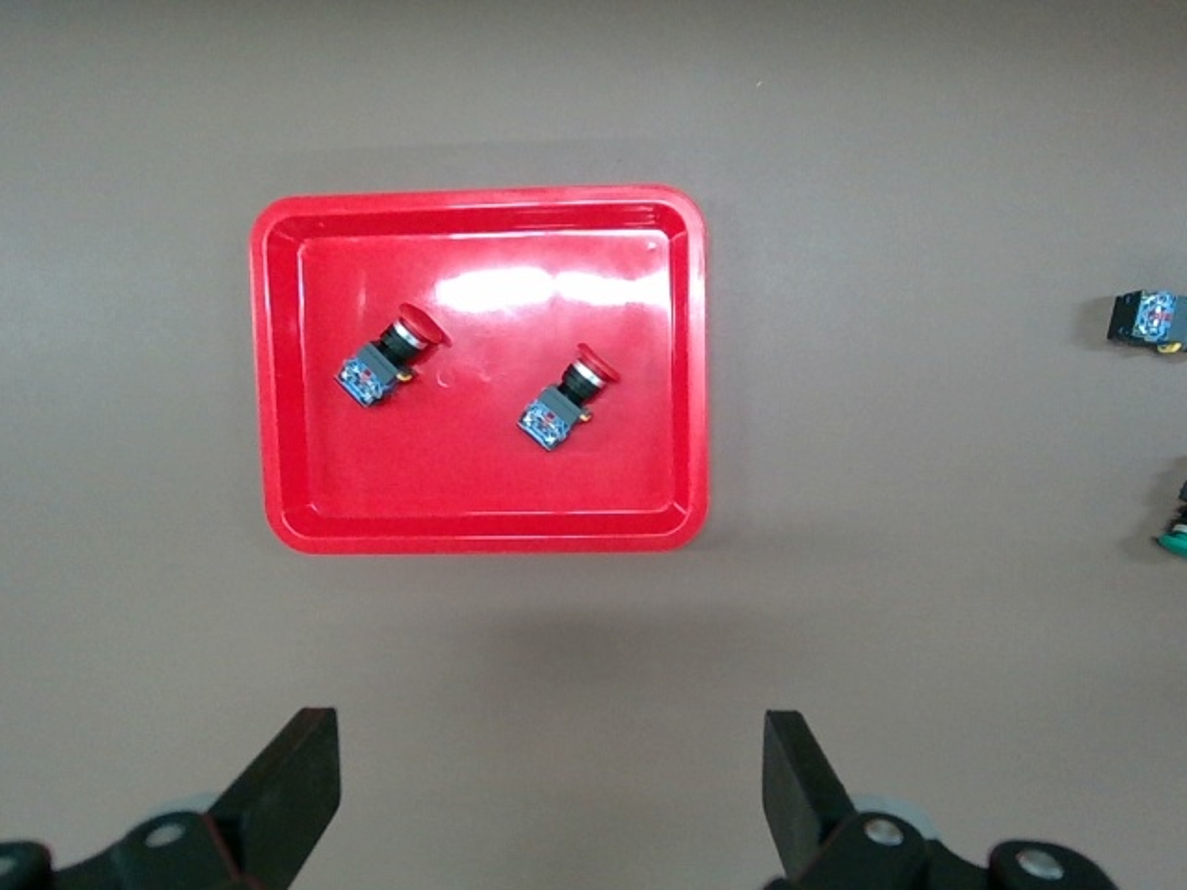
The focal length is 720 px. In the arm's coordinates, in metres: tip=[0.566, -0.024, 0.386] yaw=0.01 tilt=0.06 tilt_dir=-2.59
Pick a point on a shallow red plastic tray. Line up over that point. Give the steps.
Shallow red plastic tray: pixel (529, 273)
Spot straight below the gripper: (612, 473)
Offset right in the picture ~ -0.058 m
Offset up in the picture ~ 0.153 m
Picture right, in the arm's axes = (cos(yaw), sin(yaw)) = (cos(0.01), sin(0.01)) = (1.000, 0.010)
Picture up, in the arm's axes = (-sin(yaw), cos(yaw)) = (-0.010, 1.000)
Move = offset right * picture right + offset up * picture up = -0.058 * (1.000, 0.010) + 0.153 * (-0.010, 1.000) = (-0.060, 0.152) m
Goal = tip + move = (0.566, -0.024) + (-0.060, 0.152) = (0.506, 0.128) m
Distance to move = sqrt((-0.060)**2 + 0.152**2) = 0.163 m
Lined up to begin with (within 0.02 m)? 0.163 >= 0.02, so no
